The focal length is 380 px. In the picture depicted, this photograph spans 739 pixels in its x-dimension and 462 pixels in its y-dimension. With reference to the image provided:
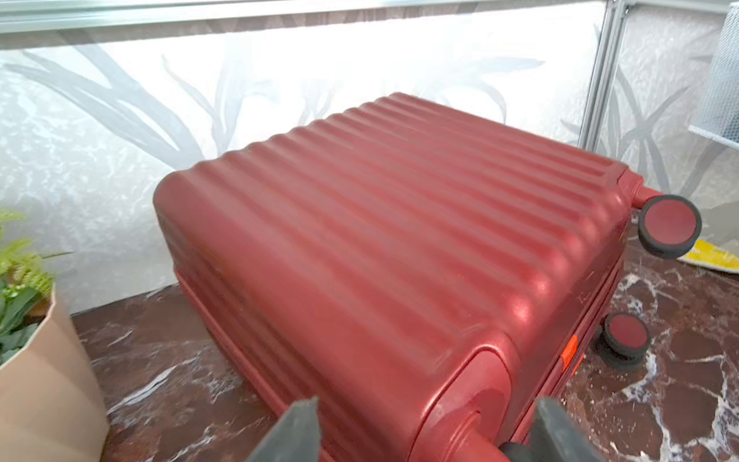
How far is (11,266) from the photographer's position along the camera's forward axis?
0.39m

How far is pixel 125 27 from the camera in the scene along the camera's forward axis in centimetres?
51.6

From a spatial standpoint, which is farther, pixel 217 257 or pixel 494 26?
pixel 494 26

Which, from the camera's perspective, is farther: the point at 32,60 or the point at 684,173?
the point at 684,173

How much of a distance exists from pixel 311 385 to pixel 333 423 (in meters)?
0.03

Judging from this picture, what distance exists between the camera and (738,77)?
47.5cm

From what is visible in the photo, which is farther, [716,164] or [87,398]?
[716,164]

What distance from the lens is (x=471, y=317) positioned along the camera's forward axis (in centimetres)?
25.4

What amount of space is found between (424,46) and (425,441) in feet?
1.97

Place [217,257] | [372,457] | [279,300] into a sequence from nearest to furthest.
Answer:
1. [372,457]
2. [279,300]
3. [217,257]

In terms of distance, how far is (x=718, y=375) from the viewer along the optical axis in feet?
1.47

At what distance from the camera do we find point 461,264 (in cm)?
29.3

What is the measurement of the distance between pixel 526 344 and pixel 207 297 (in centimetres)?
29.6

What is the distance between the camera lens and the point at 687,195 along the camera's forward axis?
689mm

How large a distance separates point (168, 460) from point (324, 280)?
0.32 m

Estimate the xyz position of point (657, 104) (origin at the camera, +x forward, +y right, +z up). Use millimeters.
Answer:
(694, 588, 240)

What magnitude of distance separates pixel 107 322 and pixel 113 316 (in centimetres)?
1.2

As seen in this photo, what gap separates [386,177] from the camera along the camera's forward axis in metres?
0.40

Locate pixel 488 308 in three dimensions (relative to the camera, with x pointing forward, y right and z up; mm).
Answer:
(259, 83, -49)

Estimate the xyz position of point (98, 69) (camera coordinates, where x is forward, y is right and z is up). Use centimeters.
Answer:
(53.1, -33.8, 19.5)

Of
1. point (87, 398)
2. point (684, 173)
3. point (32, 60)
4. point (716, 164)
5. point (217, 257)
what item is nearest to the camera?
point (217, 257)

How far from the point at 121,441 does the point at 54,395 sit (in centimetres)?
12.7

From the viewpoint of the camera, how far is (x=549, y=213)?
0.34 metres
